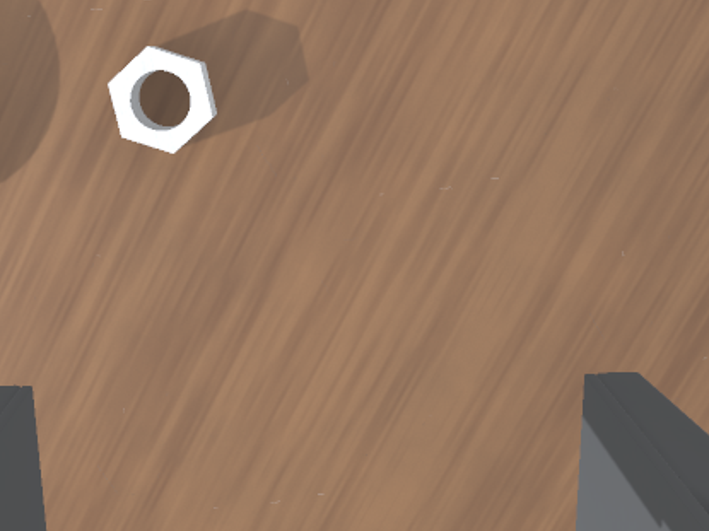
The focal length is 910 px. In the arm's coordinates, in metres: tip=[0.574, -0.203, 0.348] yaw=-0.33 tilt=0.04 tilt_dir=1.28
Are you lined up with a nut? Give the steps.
Nut: pixel (134, 111)
Where the gripper would land: (305, 157)
Gap right in the picture: about -0.071 m
Gap up in the picture: about 0.022 m
Picture right, in the arm's axes = (cos(yaw), sin(yaw)) = (cos(-0.33), sin(-0.33)) = (0.946, -0.324)
Picture up, in the arm's axes = (-sin(yaw), cos(yaw)) = (0.324, 0.946)
Move = gap right * picture right + gap up * picture up = -0.071 * (0.946, -0.324) + 0.022 * (0.324, 0.946) = (-0.060, 0.044) m
Target = tip + move = (0.574, -0.203) + (-0.060, 0.044) = (0.514, -0.159) m
Distance to move = sqrt((-0.060)^2 + 0.044^2) = 0.074 m
Lined up (within 0.02 m)? 0.074 >= 0.02, so no
